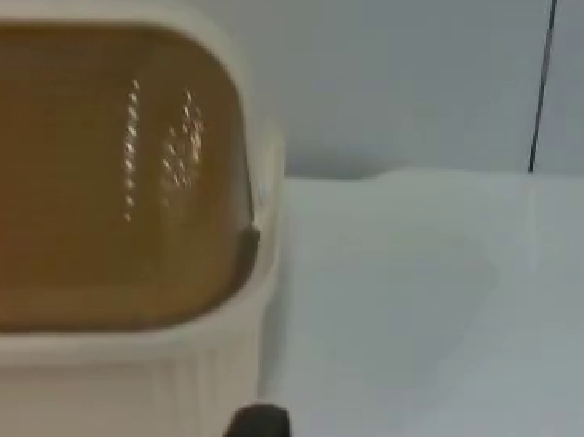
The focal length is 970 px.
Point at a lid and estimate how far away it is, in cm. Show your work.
Pixel: (37, 158)
Opposite edges: (41, 0), (41, 329)
Size in pixels = 329 − 0 = 329 px
Real size ≈ 17.4 cm
Depth = focal length × real size / size in pixels = 970 × 17.4 / 329 = 51.3 cm
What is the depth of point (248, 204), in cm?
56.2
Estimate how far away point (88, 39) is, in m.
0.51
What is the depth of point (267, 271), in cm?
53.1
